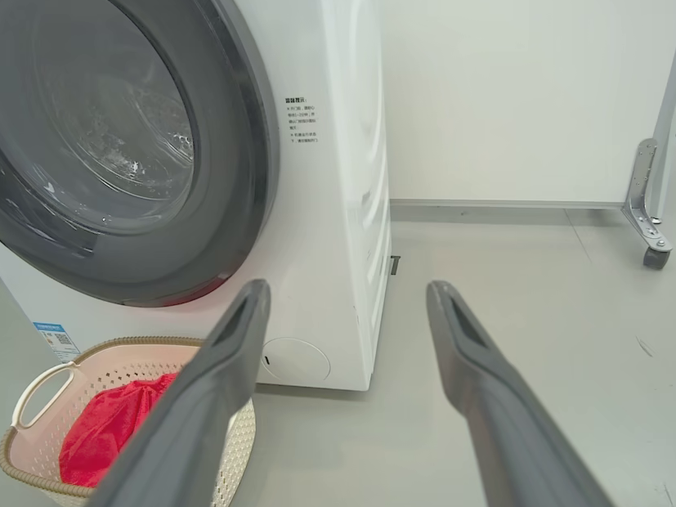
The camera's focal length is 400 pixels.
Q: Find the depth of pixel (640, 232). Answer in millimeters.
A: 862 millimeters
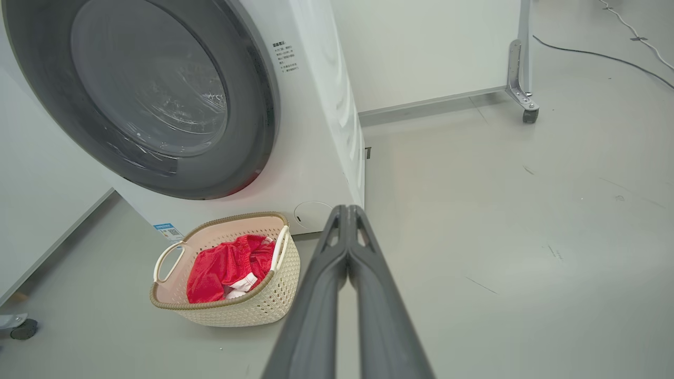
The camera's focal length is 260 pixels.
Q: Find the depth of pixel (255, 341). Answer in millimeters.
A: 507 millimeters
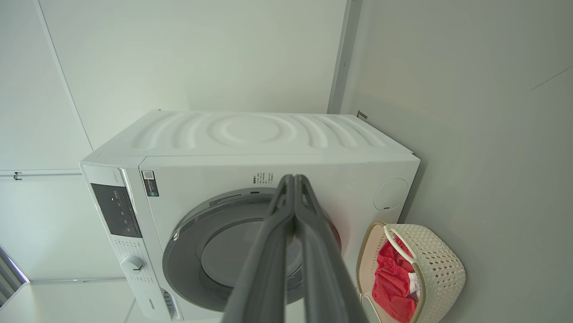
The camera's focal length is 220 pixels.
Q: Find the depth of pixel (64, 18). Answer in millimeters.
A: 708 millimeters
